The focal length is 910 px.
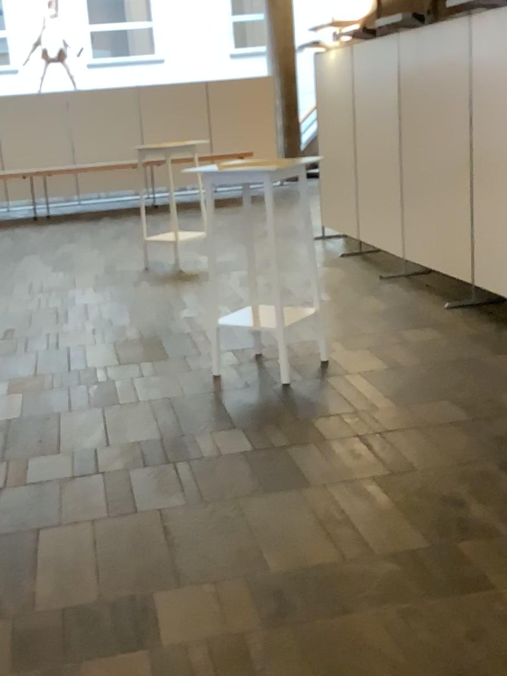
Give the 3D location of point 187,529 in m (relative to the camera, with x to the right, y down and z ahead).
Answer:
(-0.24, 0.70, 3.34)

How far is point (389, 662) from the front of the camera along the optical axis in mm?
2492

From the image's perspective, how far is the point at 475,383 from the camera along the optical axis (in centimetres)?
464

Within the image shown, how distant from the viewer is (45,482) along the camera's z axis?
385 cm

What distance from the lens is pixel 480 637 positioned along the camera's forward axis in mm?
2577

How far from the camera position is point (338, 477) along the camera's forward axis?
369cm

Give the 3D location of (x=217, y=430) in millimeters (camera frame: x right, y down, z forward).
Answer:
(-170, 438, 4314)

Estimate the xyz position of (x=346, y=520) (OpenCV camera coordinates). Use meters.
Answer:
(0.33, 0.66, 3.32)

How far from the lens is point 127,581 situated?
3.00 metres

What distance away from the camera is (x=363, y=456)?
3876mm

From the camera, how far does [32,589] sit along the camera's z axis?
9.79 feet

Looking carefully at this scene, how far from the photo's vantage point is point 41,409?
4.75 meters
